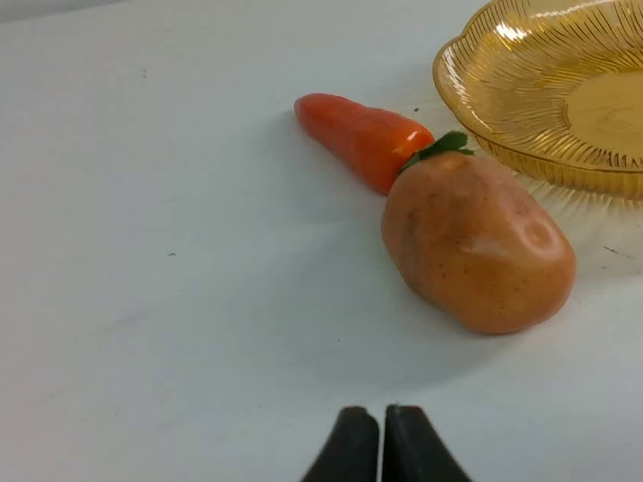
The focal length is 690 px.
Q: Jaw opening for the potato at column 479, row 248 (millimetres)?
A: 58 mm
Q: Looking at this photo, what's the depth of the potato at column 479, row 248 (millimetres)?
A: 253 mm
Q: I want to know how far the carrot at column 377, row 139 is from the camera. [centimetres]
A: 35.4 cm
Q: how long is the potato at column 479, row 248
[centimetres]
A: 8.2 cm
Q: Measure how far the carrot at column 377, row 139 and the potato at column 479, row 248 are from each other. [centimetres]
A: 12.3 cm
